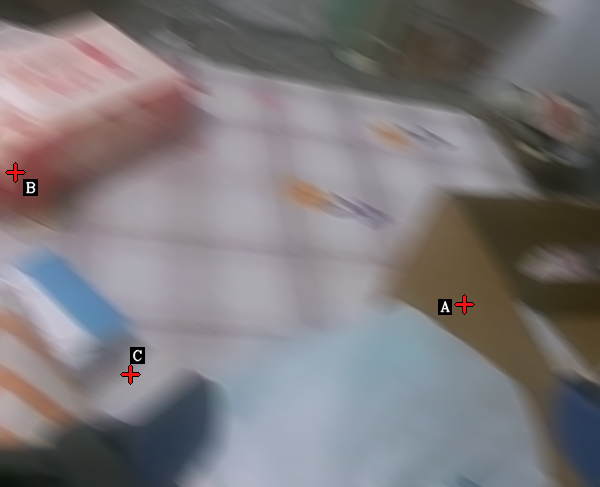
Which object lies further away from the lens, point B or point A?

Point B.

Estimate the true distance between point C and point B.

14.1cm or so.

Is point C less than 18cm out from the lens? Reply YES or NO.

NO

